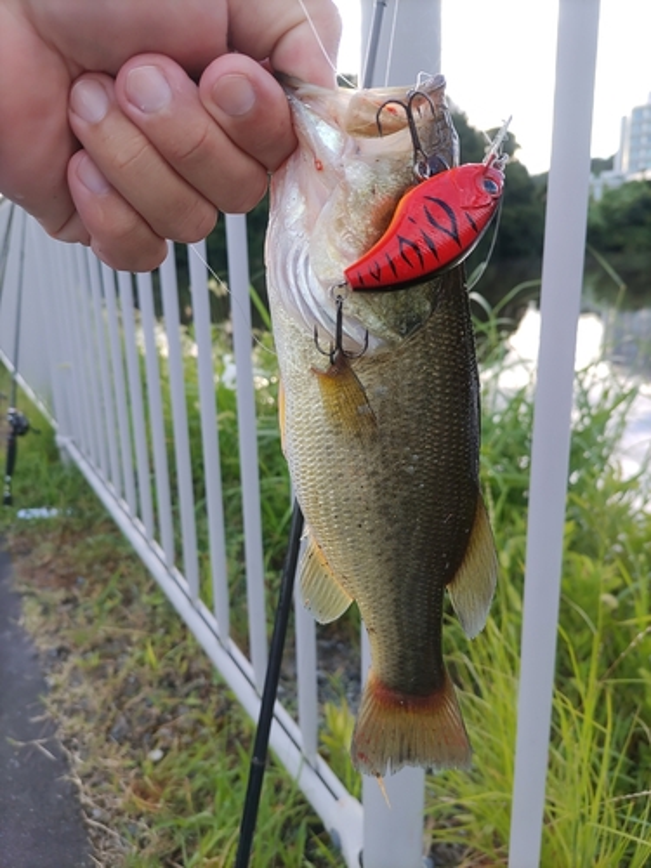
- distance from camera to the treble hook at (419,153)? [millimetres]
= 374
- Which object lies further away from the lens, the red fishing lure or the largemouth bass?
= largemouth bass
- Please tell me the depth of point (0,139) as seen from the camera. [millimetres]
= 402
